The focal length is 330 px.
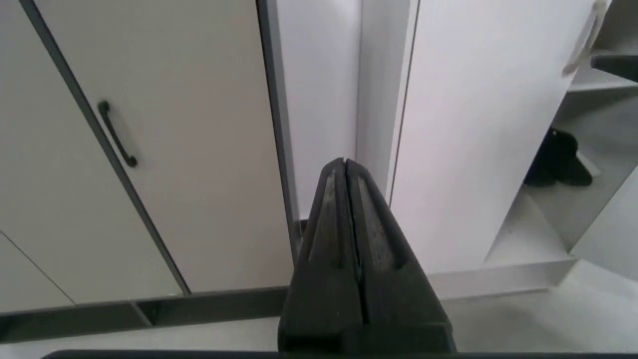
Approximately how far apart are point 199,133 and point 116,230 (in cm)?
23.2

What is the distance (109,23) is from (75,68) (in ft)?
0.22

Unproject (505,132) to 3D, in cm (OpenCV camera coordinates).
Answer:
(26.5, -7.4, 45.4)

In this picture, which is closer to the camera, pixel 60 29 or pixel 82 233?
pixel 60 29

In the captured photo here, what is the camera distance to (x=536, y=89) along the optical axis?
415mm

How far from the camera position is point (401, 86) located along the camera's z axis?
0.40 metres

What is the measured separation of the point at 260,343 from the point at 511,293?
0.59 m

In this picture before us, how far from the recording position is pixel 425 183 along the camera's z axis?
501 mm

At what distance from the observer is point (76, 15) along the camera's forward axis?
317 mm

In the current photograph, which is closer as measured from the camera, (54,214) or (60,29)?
(60,29)

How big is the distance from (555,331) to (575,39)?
2.023 ft

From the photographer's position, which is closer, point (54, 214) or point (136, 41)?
point (136, 41)

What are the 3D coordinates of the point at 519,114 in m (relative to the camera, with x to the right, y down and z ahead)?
(0.274, -0.095, 0.437)

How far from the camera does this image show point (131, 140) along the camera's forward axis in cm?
40.6

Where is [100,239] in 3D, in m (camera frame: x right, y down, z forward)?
(-0.344, 0.088, 0.510)

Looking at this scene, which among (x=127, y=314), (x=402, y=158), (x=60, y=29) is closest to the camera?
(x=60, y=29)

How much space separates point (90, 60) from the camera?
1.124 ft

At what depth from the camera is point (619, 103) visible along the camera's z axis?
0.56 meters

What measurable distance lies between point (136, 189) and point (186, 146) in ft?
0.36

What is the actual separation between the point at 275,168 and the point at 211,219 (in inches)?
5.57

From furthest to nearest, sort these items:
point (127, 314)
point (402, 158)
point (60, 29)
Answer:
point (127, 314), point (402, 158), point (60, 29)

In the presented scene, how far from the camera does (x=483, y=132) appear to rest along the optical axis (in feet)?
1.48

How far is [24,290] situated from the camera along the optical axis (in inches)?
22.60
